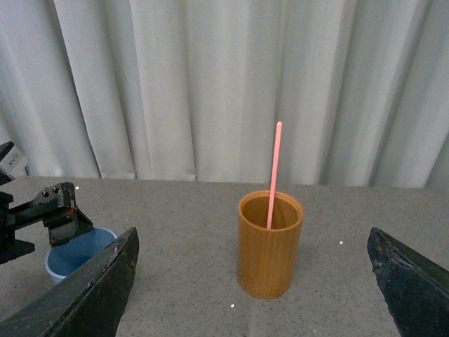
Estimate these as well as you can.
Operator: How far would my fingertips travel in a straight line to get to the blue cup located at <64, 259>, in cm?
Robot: Looks like 32.3 centimeters.
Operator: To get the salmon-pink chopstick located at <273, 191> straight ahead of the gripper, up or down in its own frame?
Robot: It's down in the gripper's frame.
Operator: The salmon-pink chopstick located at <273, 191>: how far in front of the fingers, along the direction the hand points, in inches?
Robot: Roughly 9.4 inches.
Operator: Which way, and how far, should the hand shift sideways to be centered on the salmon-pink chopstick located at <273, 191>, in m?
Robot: Just about 0.058 meters to the right.
